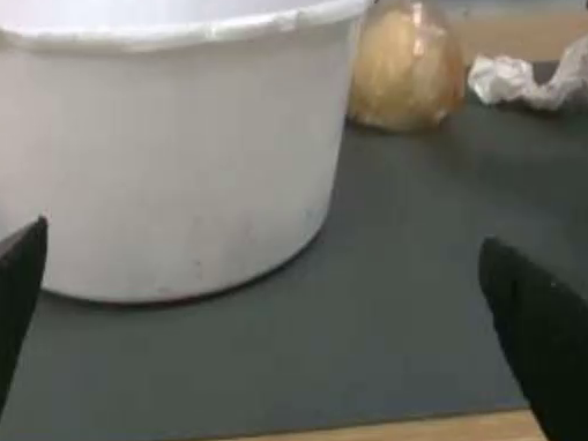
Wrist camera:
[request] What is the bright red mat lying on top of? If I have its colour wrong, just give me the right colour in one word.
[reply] Grey
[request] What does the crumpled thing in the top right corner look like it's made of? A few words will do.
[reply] Thin paper or tissue
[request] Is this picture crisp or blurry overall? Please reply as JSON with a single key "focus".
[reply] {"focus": "blurry"}
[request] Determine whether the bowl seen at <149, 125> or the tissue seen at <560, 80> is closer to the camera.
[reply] bowl
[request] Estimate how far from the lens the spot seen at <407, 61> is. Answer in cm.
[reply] 39.8
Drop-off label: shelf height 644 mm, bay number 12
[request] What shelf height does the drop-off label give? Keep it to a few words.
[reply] 644 mm
